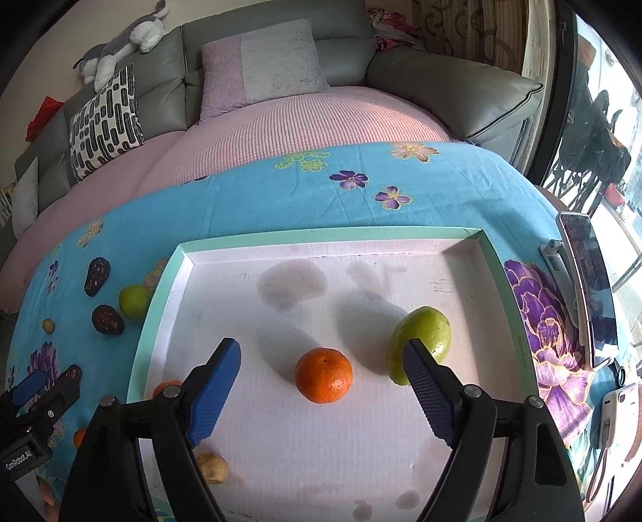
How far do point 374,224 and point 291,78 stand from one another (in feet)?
2.024

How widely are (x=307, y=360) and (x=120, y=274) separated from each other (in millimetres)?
287

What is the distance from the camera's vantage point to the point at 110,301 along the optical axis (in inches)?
8.87

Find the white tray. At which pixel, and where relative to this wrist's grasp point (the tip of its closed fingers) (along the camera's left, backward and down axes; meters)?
(161, 305), offset (0.143, -0.056, -0.010)

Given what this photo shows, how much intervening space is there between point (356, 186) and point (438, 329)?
0.677 ft

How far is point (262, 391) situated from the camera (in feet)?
0.521

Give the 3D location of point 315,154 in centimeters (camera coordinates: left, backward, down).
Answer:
(0.6, -34.4, -18.6)

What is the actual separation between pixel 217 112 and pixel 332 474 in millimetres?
833

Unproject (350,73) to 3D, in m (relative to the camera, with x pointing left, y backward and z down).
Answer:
(-0.111, -0.670, -0.742)

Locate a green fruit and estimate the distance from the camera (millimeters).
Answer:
(425,329), 137 millimeters

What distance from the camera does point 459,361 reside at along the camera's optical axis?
0.154 meters

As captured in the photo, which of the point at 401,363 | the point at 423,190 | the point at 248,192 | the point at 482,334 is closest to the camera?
the point at 401,363

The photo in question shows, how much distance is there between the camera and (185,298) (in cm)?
21.2

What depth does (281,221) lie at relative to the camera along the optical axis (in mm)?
260

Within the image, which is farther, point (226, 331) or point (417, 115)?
point (417, 115)

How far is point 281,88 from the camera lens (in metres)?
0.555

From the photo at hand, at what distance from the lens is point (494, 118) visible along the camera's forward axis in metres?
0.340

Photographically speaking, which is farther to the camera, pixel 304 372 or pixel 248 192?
pixel 248 192

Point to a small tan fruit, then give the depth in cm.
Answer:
(212, 467), 11.2 cm

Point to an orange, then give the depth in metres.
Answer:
[323, 374], 0.134 metres

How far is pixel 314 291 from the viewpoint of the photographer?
20.3cm
